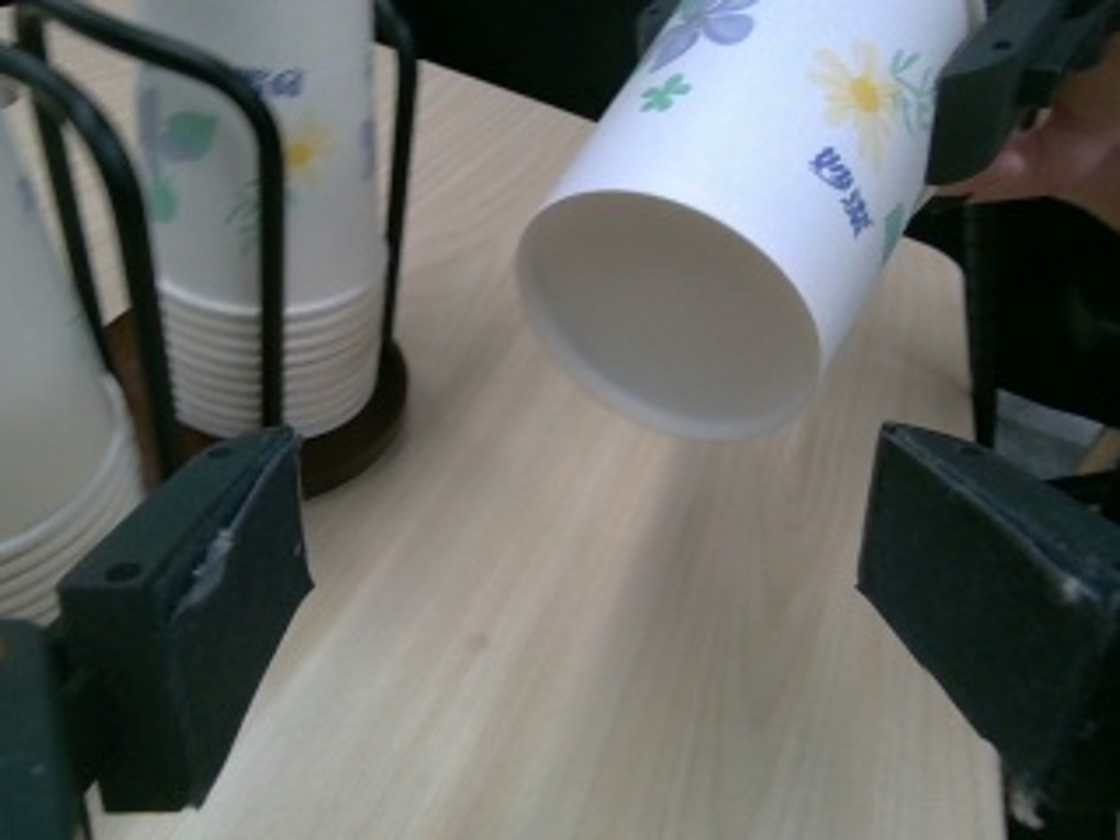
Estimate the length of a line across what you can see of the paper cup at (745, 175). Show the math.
Physical size ≈ 5.2 cm
Endpoints: (612, 102), (888, 254)
Size in pixels = √((888 - 612)² + (254 - 102)²) = 315 px
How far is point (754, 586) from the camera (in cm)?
25.1
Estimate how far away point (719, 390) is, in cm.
13.2
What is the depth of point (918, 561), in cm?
8.4
